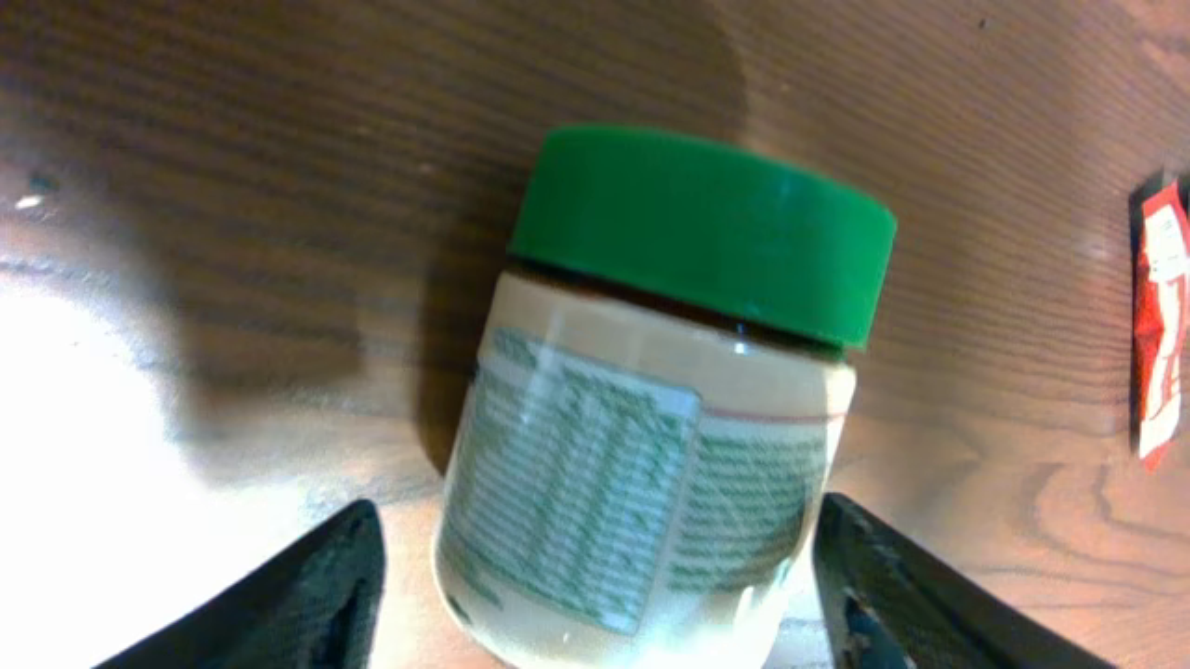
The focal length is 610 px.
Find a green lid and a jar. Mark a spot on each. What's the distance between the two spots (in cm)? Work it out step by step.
Green lid: pixel (662, 212), depth ≈ 8.3 cm
Jar: pixel (683, 305), depth ≈ 8.5 cm
Offset in the image plane ≈ 1.3 cm
Depth offset = 8.5 − 8.3 = 0.2 cm
Distance = √(offset in the image plane² + depth offset²) = √(1.3² + 0.2²) = 1.3 cm
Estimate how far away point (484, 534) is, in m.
0.093
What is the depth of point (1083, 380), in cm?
28.4
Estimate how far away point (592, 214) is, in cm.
8.8
